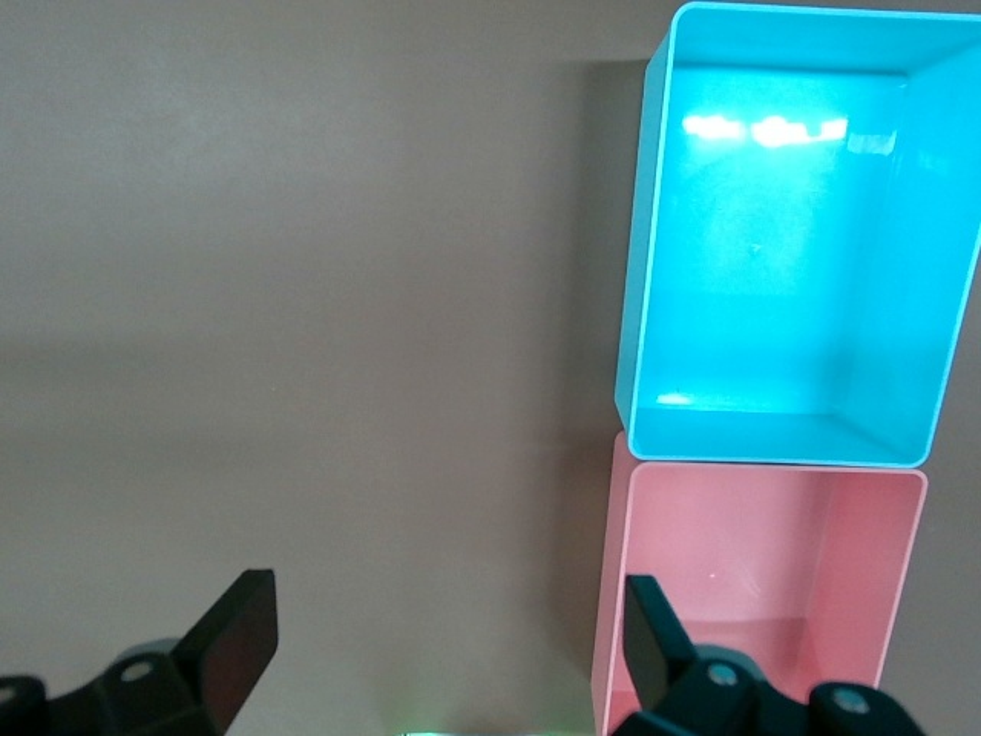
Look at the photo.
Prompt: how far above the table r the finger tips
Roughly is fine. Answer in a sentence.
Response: I'd estimate 38 centimeters.

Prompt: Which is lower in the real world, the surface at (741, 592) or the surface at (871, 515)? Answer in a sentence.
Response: It's the surface at (741, 592).

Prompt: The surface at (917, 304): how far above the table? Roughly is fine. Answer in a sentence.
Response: Its height is 6 centimeters.

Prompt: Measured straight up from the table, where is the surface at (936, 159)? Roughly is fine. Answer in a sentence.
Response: Its height is 5 centimeters.

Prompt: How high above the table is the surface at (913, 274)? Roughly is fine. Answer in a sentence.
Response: Its height is 5 centimeters.

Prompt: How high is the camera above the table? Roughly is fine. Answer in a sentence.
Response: It's 53 centimeters up.

